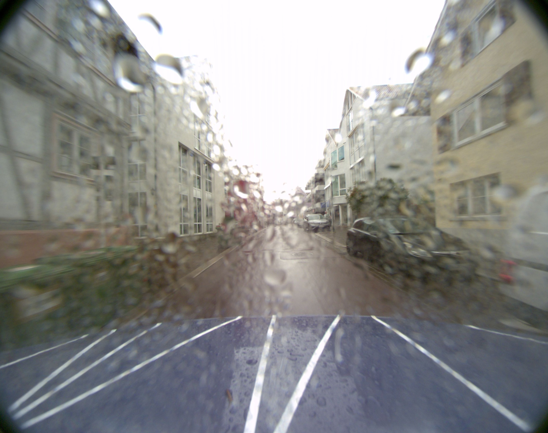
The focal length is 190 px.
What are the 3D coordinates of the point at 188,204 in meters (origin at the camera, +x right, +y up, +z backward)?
(-5.83, 0.92, -12.96)

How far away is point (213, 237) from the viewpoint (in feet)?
52.0

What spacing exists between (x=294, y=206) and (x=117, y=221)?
6918 centimetres

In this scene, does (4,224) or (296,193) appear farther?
(296,193)

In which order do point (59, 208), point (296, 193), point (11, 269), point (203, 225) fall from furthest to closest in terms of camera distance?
1. point (296, 193)
2. point (203, 225)
3. point (59, 208)
4. point (11, 269)

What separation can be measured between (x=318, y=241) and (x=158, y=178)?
32.0 feet

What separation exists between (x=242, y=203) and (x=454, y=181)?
30.0m

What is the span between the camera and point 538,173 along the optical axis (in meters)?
5.10

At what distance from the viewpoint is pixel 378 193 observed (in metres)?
13.5

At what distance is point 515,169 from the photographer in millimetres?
5573

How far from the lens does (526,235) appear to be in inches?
79.1

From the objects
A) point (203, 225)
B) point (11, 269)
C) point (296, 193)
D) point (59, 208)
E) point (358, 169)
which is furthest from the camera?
point (296, 193)

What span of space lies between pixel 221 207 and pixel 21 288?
52.9ft

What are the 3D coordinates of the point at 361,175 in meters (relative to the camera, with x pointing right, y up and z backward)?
(8.60, 4.24, -19.08)

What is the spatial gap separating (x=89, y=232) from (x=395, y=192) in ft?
50.6

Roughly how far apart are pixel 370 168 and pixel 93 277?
19099 mm

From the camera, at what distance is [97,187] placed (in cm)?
454

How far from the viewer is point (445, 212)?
318 inches

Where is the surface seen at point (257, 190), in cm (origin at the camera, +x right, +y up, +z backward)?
(-366, 587, -4039)

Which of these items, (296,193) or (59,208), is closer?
(59,208)

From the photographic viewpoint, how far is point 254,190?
3585 cm

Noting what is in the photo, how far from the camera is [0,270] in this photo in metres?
3.26

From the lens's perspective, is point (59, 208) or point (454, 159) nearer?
point (59, 208)
